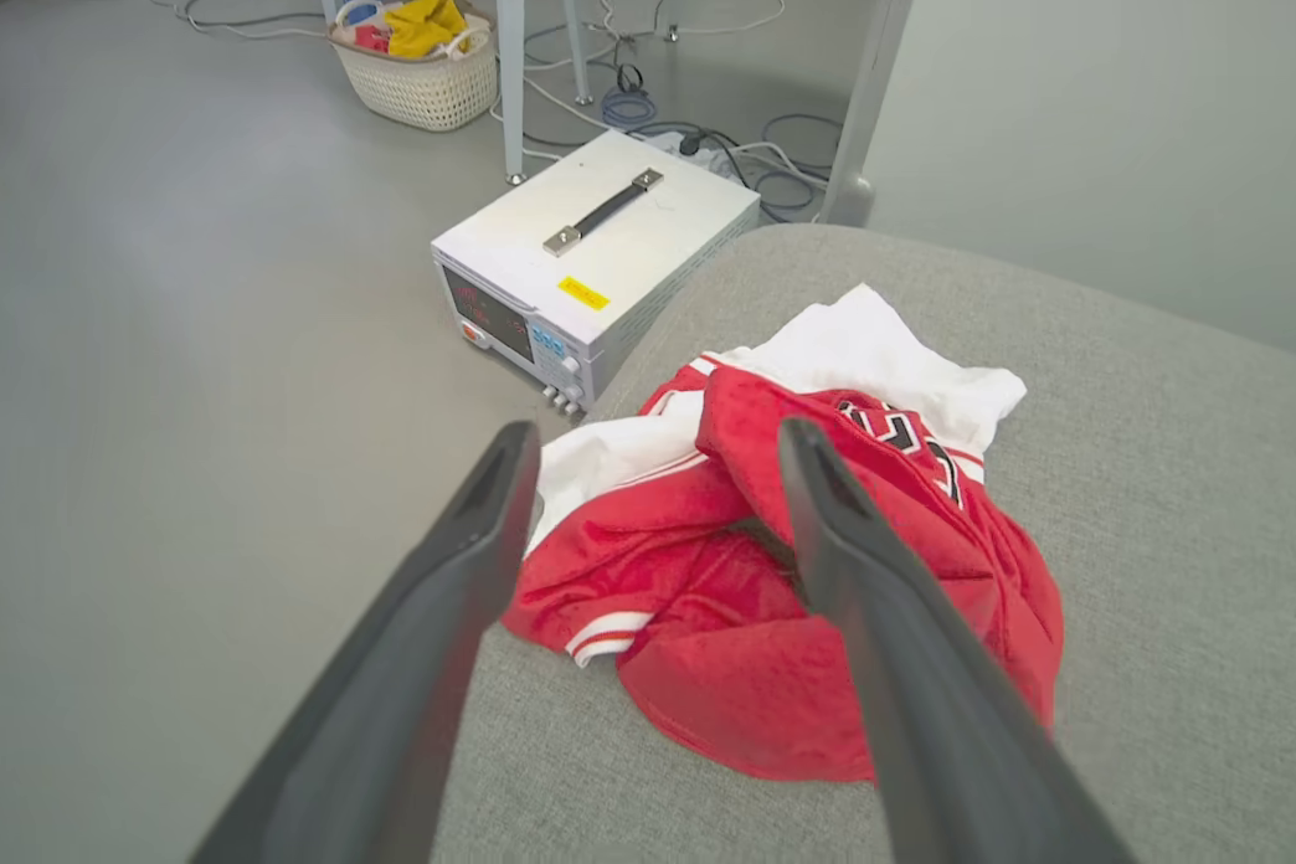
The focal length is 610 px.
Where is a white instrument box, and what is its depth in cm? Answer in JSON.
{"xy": [598, 256], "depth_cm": 69.5}
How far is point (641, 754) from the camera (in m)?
0.234
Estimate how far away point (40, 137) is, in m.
1.196
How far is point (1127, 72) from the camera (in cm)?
47.0
